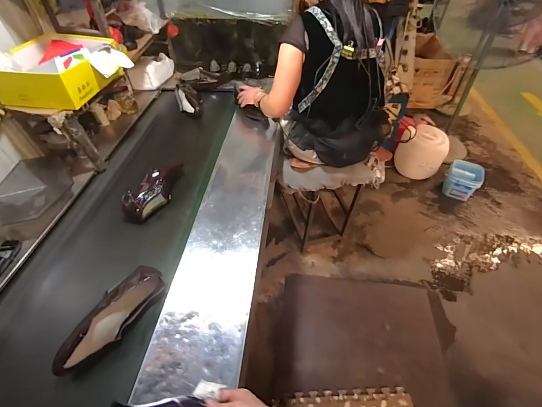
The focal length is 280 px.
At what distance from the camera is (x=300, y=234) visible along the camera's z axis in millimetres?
2078

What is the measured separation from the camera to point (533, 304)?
1.513 m

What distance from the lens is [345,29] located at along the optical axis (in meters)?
0.951

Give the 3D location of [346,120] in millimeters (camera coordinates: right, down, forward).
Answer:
(302, -332, 1104)

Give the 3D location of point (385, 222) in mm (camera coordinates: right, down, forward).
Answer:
(824, 135, 2005)

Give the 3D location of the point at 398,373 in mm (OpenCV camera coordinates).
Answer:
(614, 811, 1363)

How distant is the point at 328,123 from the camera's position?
1130mm

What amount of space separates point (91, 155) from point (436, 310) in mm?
2068

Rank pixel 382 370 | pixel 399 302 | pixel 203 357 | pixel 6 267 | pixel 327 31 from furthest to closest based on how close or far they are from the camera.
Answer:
pixel 399 302, pixel 382 370, pixel 6 267, pixel 327 31, pixel 203 357

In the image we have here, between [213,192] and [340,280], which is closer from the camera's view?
[213,192]

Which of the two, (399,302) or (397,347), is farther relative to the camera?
(399,302)

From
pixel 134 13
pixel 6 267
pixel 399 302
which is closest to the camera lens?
pixel 6 267

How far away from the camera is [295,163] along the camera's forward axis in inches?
54.45

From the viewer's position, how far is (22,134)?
1763 mm

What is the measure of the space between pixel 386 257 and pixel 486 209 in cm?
92.0

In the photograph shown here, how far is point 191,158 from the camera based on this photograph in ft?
4.476

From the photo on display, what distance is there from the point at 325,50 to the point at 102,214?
3.761 feet

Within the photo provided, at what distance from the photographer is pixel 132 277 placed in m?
0.830

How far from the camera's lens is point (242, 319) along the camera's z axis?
2.440ft

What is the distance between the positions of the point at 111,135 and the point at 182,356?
5.934ft

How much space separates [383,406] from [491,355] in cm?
70.0

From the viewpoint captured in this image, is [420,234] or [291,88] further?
[420,234]

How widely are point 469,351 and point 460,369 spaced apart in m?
0.277
